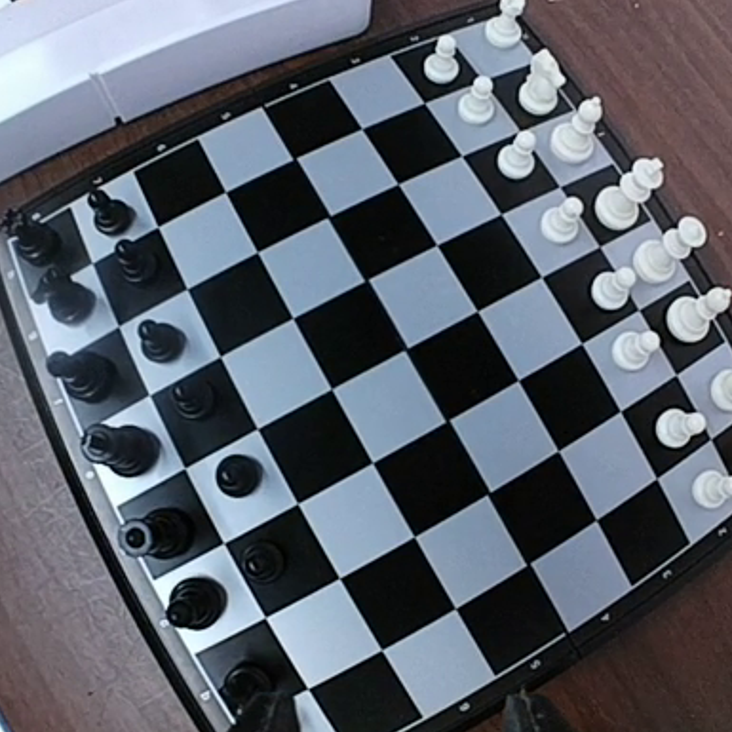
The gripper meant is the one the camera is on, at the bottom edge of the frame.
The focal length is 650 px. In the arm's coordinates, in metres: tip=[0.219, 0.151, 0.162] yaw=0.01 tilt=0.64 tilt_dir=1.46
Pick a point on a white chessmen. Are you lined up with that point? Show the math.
White chessmen: at (618, 202)
Where the gripper would land if lowered vertically: (368, 616)
Gap right in the image ≈ 0.106 m
Gap up in the image ≈ 0.161 m
Image right, in the arm's axes = (cos(yaw), sin(yaw)) = (cos(0.01), sin(0.01)) = (1.000, 0.010)
Image up, in the arm's axes = (-sin(yaw), cos(yaw)) = (-0.010, 1.000)
Move = gap right * image right + gap up * image up = 0.106 * (1.000, 0.010) + 0.161 * (-0.010, 1.000) = (0.104, 0.162) m
Goal = tip + move = (0.219, 0.151) + (0.104, 0.162) = (0.323, 0.313) m
Distance to move = sqrt(0.104^2 + 0.162^2) = 0.193 m
Lined up (within 0.02 m)? 0.193 >= 0.02, so no
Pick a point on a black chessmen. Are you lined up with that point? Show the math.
Black chessmen: at (196, 601)
Where the gripper would land if lowered vertically: (368, 616)
Gap right in the image ≈ -0.061 m
Gap up in the image ≈ 0.006 m
Image right, in the arm's axes = (cos(yaw), sin(yaw)) = (cos(0.01), sin(0.01)) = (1.000, 0.010)
Image up, in the arm's axes = (-sin(yaw), cos(yaw)) = (-0.010, 1.000)
Move = gap right * image right + gap up * image up = -0.061 * (1.000, 0.010) + 0.006 * (-0.010, 1.000) = (-0.061, 0.005) m
Goal = tip + move = (0.219, 0.151) + (-0.061, 0.005) = (0.158, 0.156) m
Distance to move = sqrt((-0.061)^2 + 0.005^2) = 0.061 m
Lined up (within 0.02 m)? 0.061 >= 0.02, so no
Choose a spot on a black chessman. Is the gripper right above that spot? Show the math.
Black chessman: at (111, 215)
Where the gripper would land if lowered vertically: (368, 616)
Gap right in the image ≈ -0.103 m
Gap up in the image ≈ 0.155 m
Image right, in the arm's axes = (cos(yaw), sin(yaw)) = (cos(0.01), sin(0.01)) = (1.000, 0.010)
Image up, in the arm's axes = (-sin(yaw), cos(yaw)) = (-0.010, 1.000)
Move = gap right * image right + gap up * image up = -0.103 * (1.000, 0.010) + 0.155 * (-0.010, 1.000) = (-0.105, 0.154) m
Goal = tip + move = (0.219, 0.151) + (-0.105, 0.154) = (0.114, 0.305) m
Distance to move = sqrt((-0.105)^2 + 0.154^2) = 0.186 m
Lined up (within 0.02 m)? 0.186 >= 0.02, so no
